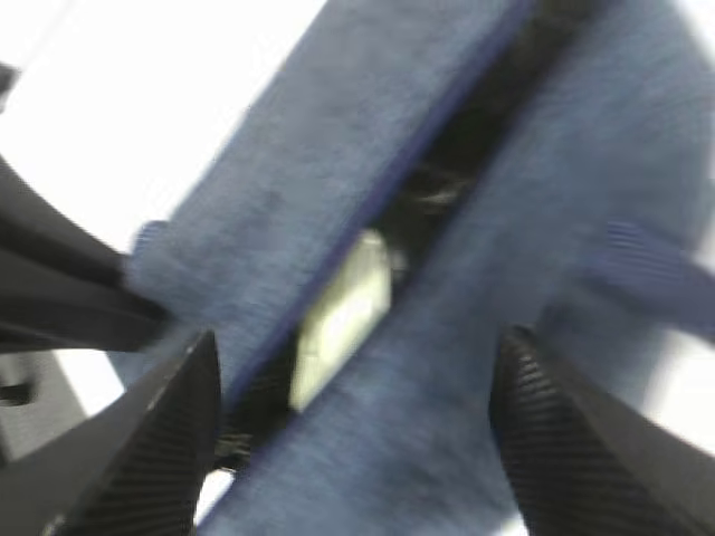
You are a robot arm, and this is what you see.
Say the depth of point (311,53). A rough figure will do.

156 millimeters from the camera.

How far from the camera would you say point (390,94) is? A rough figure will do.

Estimated at 145 millimeters.

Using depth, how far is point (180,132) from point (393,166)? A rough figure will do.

I'd say 344 millimeters.

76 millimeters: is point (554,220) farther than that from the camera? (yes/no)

yes

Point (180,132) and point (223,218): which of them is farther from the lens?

Point (180,132) sits farther back.

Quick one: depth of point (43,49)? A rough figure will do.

Roughly 549 millimeters from the viewpoint.

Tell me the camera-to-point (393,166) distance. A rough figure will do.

The camera is 143 millimeters from point (393,166).

